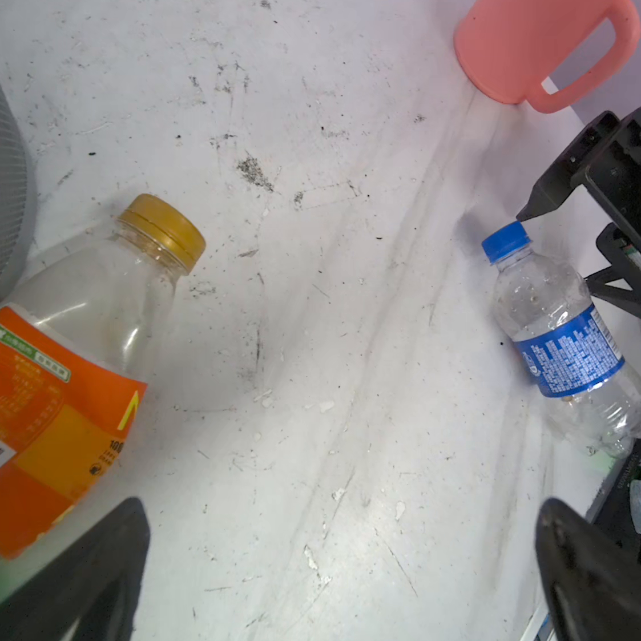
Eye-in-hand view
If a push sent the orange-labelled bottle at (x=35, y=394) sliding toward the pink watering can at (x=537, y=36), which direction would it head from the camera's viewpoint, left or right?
right
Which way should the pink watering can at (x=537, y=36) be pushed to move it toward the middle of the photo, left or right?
left
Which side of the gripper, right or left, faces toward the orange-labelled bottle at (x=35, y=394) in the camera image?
left
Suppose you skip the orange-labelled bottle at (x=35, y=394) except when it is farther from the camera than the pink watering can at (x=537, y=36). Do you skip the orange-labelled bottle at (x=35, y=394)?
yes
